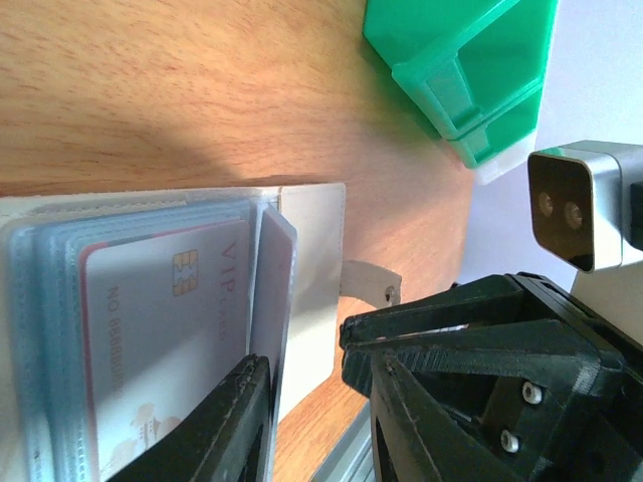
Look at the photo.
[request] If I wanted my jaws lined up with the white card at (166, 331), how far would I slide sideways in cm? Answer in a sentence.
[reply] The sideways correction needed to align the end effector with the white card at (166, 331) is 3.9 centimeters left.
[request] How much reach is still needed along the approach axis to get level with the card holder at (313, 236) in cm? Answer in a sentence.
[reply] Projected onto the approach axis, the distance from the fingertips to the card holder at (313, 236) comes to 8.4 centimeters.
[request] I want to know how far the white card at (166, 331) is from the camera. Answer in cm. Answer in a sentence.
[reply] The white card at (166, 331) has a depth from the camera of 9.7 centimeters.
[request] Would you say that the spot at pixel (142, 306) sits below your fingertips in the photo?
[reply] No.
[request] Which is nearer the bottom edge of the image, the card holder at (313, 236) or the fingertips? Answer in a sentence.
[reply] The fingertips are nearer the bottom of the image than the card holder at (313, 236).
